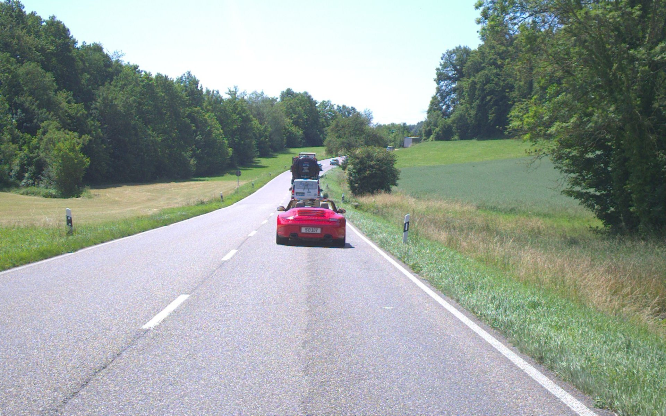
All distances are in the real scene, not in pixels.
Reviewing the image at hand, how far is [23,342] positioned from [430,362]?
12.9 ft

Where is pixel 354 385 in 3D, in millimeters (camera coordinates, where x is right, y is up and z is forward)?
(184, -1414, 9311)

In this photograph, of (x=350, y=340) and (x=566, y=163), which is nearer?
(x=350, y=340)

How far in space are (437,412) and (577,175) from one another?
57.7m

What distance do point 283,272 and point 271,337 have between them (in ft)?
30.6

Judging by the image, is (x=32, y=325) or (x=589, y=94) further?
(x=589, y=94)

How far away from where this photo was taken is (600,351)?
34.1 ft

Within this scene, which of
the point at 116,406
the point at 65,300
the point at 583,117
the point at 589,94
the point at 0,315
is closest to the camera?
the point at 116,406

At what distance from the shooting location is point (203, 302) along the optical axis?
15670mm

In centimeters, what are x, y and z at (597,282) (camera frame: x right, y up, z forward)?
(541, -159, 2413)

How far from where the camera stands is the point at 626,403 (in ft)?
27.3

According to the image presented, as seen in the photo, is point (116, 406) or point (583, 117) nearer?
point (116, 406)

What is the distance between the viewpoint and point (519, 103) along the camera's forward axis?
6552 centimetres

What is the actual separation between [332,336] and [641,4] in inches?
2072

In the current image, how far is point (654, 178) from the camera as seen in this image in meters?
59.4

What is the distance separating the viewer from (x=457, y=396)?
892 cm

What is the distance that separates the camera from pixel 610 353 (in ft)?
34.9

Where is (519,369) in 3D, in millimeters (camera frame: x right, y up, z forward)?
(1673, -1456, 10529)

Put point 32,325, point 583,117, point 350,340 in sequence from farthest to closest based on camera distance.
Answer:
point 583,117, point 32,325, point 350,340

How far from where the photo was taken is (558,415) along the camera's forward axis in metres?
8.31

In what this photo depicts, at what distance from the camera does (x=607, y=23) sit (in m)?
56.0

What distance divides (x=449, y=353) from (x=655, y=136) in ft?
164

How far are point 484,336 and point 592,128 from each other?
47303 mm
